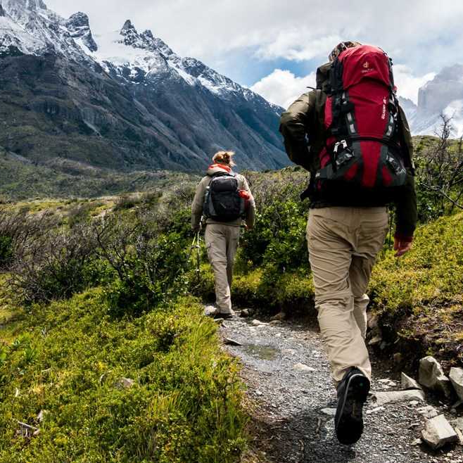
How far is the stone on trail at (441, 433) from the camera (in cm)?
263.7
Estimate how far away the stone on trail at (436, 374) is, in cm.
335.0
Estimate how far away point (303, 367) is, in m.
4.199
